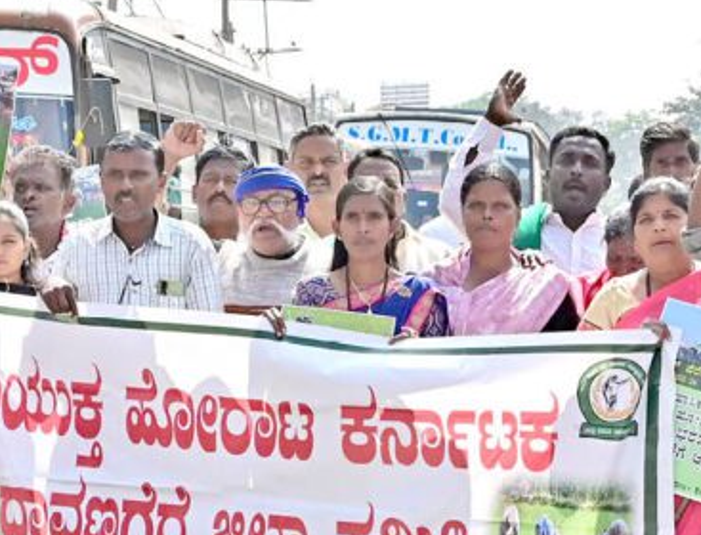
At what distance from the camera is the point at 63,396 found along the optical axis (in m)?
7.41

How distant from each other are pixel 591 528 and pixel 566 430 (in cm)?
31

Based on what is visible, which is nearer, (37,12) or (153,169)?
(153,169)

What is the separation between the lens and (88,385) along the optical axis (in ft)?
24.2

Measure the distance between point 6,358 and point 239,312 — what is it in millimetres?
972

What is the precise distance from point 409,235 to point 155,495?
2322 mm

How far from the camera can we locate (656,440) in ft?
21.9

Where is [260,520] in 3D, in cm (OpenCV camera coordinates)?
(-29, 82, 709)

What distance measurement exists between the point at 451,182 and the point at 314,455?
1.22 meters

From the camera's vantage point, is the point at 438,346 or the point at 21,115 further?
the point at 21,115

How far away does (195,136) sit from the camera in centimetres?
901

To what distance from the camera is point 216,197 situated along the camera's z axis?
9.62m

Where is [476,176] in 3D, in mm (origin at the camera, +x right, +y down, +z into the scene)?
(411, -295, 7174)

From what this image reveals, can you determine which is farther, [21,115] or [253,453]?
[21,115]

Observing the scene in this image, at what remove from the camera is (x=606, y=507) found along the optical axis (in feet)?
22.0

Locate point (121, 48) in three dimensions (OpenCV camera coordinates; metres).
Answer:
(-1.67, -1.59, 16.30)

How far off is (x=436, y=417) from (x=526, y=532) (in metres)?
0.46

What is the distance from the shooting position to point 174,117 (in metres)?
18.1

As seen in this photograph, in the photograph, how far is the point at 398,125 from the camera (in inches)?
989

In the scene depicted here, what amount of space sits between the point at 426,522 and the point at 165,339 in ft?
3.62

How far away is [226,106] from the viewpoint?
20619mm
